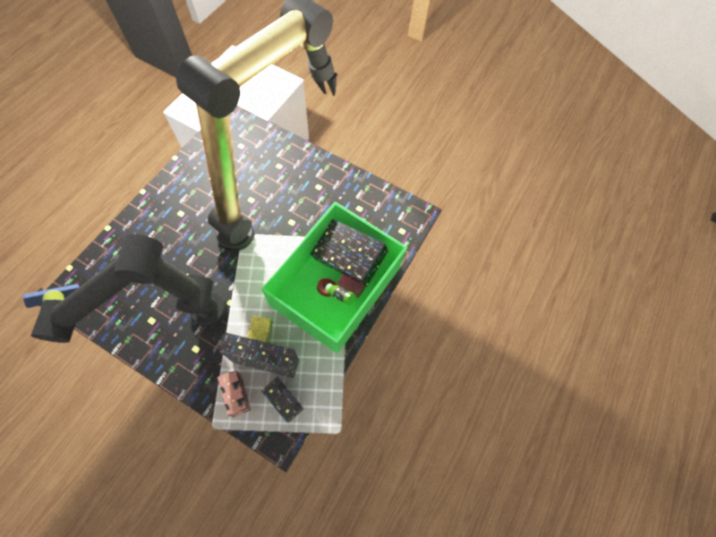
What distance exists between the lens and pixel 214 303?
4.666ft

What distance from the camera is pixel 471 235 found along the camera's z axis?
2.615 meters

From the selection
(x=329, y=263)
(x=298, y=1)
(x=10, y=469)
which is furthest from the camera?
(x=10, y=469)

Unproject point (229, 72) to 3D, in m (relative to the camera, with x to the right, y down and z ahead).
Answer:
(-0.318, -0.483, 1.045)

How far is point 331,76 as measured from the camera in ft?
4.591

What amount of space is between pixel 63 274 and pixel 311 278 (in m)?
0.892

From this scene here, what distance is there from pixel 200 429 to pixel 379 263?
1.369 meters

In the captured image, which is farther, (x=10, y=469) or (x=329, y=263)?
(x=10, y=469)

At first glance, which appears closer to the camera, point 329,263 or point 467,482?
point 329,263

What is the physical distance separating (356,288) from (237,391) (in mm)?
508

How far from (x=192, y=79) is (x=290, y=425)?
1.027m

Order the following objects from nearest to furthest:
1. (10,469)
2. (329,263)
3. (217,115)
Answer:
1. (217,115)
2. (329,263)
3. (10,469)

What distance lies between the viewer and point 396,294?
2.441 meters

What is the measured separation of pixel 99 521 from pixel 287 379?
135.3 centimetres

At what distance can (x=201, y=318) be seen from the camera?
1.441 m

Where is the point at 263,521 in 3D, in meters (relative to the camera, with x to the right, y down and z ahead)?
(-0.440, 1.178, 1.970)

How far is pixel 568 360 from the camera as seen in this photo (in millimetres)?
2330

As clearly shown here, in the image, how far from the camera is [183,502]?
6.520 ft

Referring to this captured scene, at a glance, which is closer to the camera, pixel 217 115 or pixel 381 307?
pixel 217 115

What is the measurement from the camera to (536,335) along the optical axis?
93.67 inches

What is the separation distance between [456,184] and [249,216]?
1.579 meters

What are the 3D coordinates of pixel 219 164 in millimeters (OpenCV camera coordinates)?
(-400, -301, 1222)

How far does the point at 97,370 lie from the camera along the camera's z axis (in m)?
2.207
